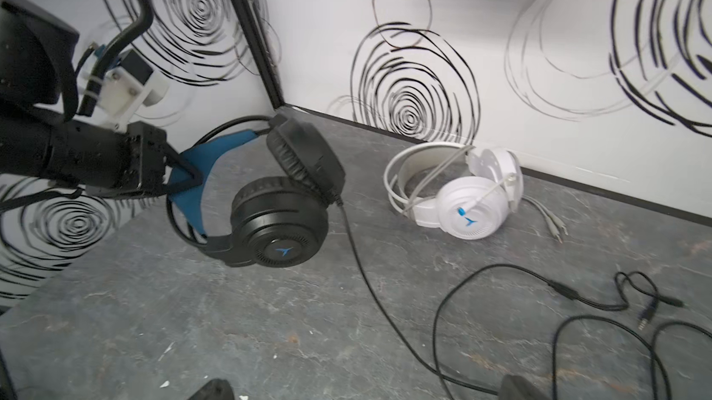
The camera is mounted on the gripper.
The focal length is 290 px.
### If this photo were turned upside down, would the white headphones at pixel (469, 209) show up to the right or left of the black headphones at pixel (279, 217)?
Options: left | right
left

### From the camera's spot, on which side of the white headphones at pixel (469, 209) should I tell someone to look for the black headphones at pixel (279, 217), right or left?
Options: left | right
left

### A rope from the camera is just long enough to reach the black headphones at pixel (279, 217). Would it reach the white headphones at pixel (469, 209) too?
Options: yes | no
no

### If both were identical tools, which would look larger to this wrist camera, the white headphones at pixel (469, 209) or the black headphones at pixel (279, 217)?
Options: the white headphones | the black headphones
the black headphones

